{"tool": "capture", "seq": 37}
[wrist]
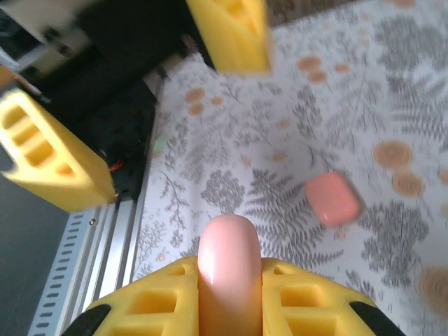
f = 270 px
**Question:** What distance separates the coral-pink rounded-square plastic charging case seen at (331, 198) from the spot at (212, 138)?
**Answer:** About 8.0 in

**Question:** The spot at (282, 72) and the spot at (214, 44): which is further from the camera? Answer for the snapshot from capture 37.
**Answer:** The spot at (282, 72)

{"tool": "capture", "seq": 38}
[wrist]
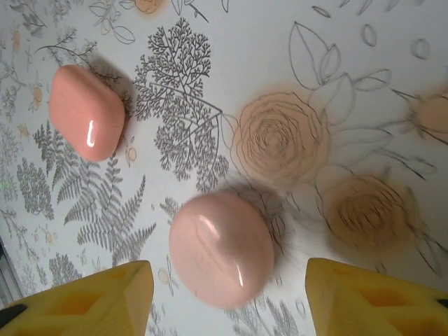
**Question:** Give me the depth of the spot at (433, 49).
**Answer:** About 3.1 in

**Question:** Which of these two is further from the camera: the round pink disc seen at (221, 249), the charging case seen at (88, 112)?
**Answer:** The charging case

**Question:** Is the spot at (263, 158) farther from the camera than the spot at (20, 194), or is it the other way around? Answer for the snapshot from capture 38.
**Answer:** The spot at (20, 194)

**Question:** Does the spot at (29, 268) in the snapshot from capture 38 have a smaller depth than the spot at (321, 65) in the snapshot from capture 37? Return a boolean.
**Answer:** True

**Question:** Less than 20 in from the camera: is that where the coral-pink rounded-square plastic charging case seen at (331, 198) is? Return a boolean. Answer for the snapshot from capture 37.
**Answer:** True

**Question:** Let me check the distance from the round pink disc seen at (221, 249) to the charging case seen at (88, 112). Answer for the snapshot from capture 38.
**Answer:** About 4.1 in

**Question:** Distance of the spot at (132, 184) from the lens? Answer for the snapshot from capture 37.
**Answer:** About 15.8 in

